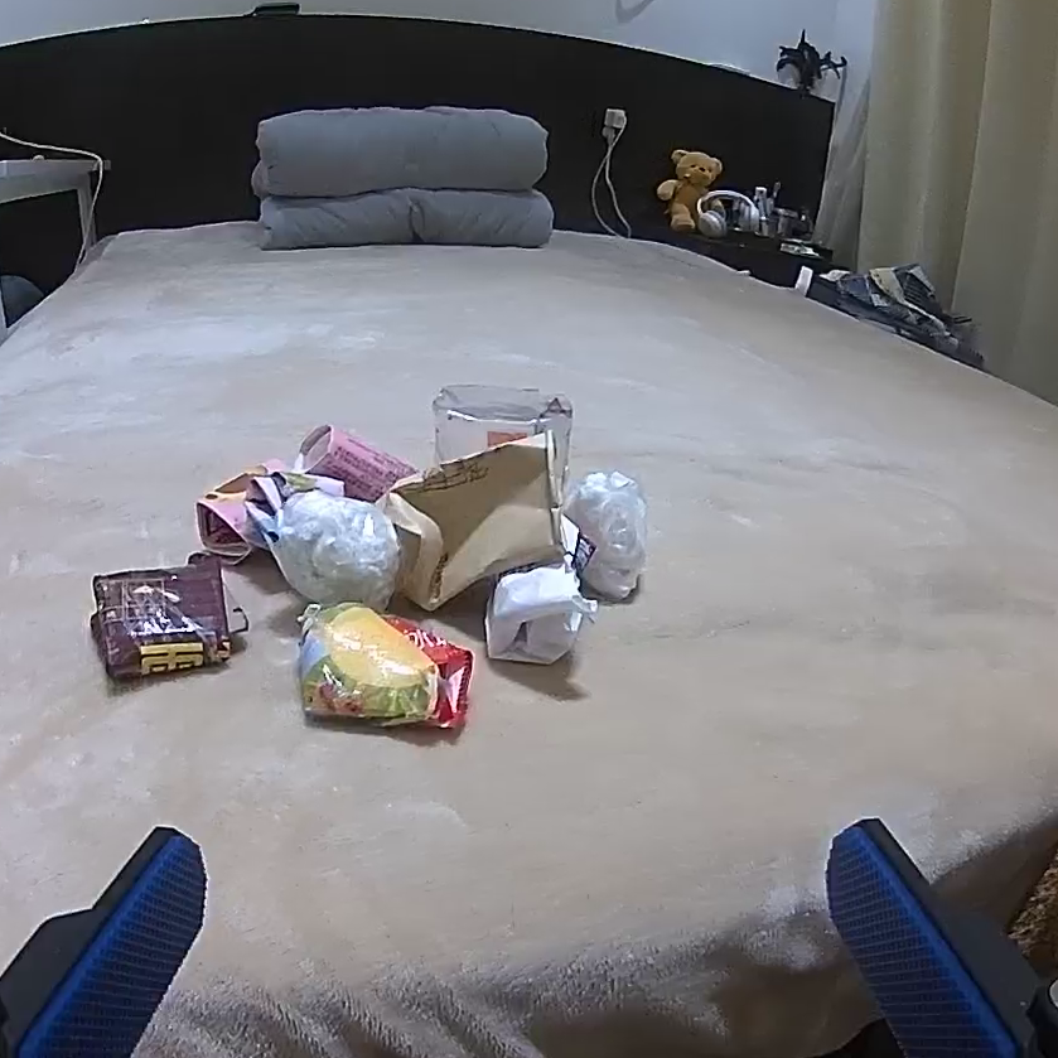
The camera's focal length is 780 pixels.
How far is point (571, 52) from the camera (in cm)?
170.7
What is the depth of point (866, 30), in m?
1.732
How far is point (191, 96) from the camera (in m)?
1.473
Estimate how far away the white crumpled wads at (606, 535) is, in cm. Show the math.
Real size ≈ 6.1 cm
Opposite edges: (606, 472), (606, 600)
Size in the image = 600 − 472 = 128 px
Depth = focal length × real size / size in the image = 780 × 6.1 / 128 = 37.2 cm
